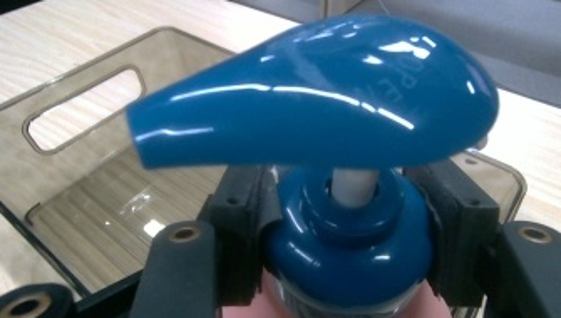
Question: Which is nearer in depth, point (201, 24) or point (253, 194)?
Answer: Point (253, 194).

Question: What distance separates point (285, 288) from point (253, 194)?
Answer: I get 0.8 inches.

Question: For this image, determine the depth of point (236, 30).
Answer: That's 17.0 inches.

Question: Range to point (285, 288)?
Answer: 3.1 inches, roughly.

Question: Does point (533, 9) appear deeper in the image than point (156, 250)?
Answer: Yes.

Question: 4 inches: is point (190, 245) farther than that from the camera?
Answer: No.

